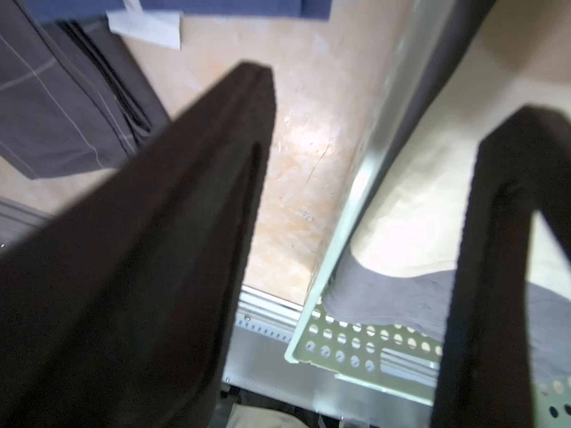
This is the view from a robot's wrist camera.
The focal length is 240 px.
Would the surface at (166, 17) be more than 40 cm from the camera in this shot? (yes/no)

no

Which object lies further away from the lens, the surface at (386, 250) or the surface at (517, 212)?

Between the surface at (517, 212) and the surface at (386, 250), the one that lies farther from the camera is the surface at (386, 250).

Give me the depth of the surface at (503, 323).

The camera sees the surface at (503, 323) at a depth of 6.1 cm.

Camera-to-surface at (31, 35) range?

The scene depth at the surface at (31, 35) is 18.4 cm.

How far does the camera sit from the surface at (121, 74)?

Along the camera's viewing axis, the surface at (121, 74) is 18.9 cm out.

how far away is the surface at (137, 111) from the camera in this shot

From where the picture was taken, the surface at (137, 111) is about 19.3 cm away.

